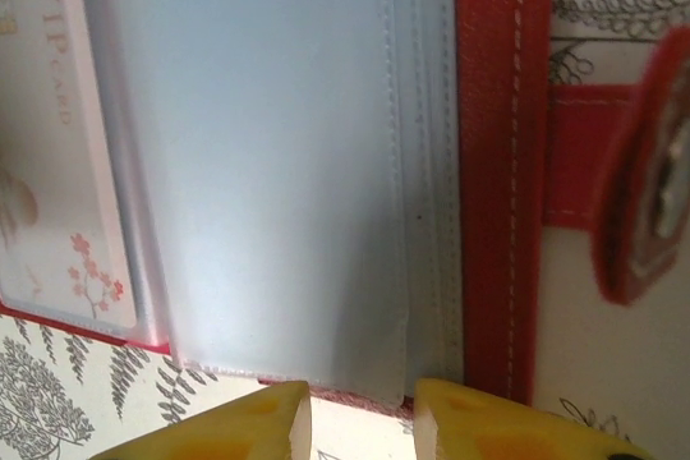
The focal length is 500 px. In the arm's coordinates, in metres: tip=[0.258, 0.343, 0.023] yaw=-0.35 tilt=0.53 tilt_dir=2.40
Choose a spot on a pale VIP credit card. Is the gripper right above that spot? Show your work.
Pale VIP credit card: at (22, 81)
Spot straight below the gripper: (380, 380)
Gap right in the image: about -0.085 m
Gap up in the image: about 0.060 m
Image right, in the arm's axes = (cos(yaw), sin(yaw)) = (cos(-0.35), sin(-0.35)) = (0.939, -0.343)
Image up, in the arm's axes = (-sin(yaw), cos(yaw)) = (0.343, 0.939)
Move = gap right * image right + gap up * image up = -0.085 * (0.939, -0.343) + 0.060 * (0.343, 0.939) = (-0.059, 0.085) m
Goal = tip + move = (0.258, 0.343) + (-0.059, 0.085) = (0.199, 0.428) m
Length of the move = sqrt((-0.059)^2 + 0.085^2) = 0.103 m
Lined up (within 0.02 m)? 0.103 >= 0.02, so no
